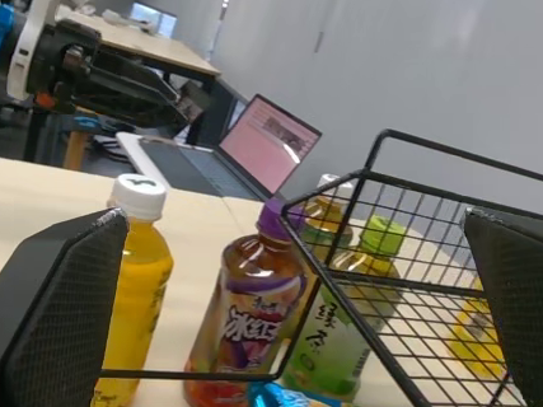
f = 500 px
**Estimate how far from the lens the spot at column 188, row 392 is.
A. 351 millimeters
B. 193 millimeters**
A

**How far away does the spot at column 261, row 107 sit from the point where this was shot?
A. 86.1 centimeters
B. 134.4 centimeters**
B

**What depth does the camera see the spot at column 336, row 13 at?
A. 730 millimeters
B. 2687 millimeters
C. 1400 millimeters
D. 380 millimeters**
C

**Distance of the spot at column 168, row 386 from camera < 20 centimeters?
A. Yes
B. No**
B

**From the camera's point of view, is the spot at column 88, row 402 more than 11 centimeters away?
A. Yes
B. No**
B

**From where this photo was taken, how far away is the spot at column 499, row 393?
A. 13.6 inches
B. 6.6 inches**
A

